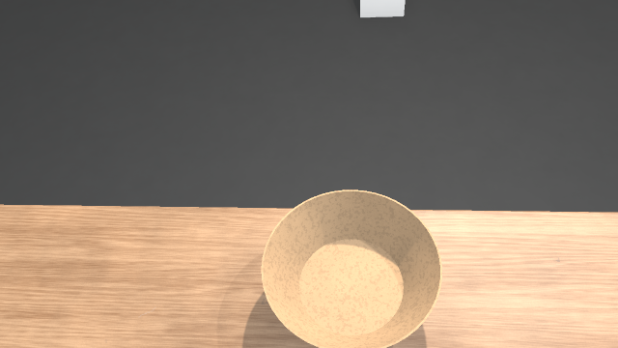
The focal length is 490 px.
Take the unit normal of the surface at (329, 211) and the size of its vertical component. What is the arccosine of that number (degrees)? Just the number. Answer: 57
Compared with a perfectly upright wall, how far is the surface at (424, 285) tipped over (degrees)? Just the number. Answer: 33
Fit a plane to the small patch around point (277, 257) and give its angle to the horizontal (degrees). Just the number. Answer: 58
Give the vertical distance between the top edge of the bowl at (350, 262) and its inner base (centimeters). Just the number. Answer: 2.8
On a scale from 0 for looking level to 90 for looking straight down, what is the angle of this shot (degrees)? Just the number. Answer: 52
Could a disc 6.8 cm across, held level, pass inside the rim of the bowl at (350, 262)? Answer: yes
